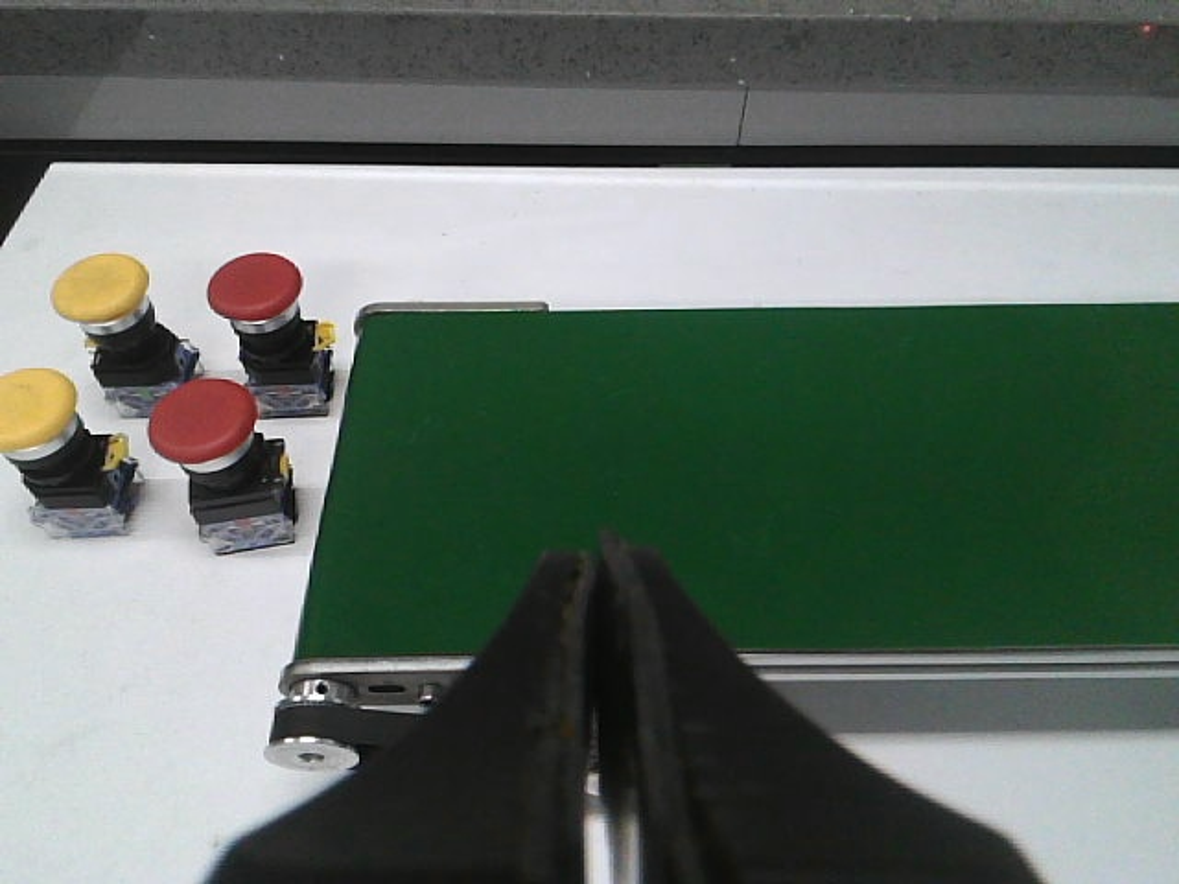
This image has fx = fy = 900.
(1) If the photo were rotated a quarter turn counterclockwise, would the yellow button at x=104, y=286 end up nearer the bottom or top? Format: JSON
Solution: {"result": "bottom"}
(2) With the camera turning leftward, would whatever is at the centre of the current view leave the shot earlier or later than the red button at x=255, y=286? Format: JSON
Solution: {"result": "earlier"}
